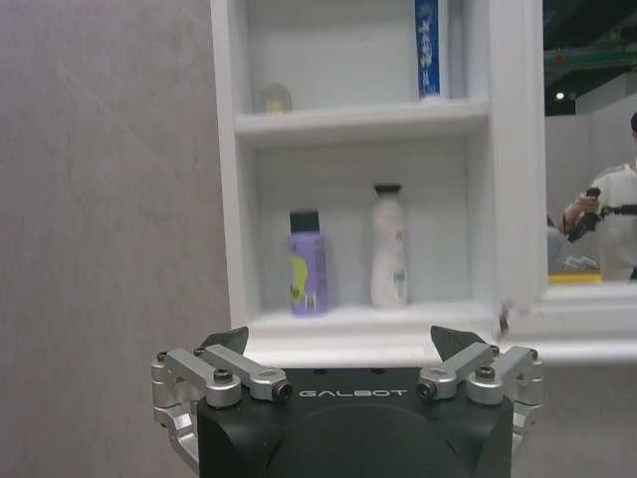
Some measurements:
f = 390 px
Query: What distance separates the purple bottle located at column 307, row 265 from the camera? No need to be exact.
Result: 17 inches.
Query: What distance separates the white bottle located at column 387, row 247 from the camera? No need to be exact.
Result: 18 inches.
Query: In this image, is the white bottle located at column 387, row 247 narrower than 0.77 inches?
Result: No.
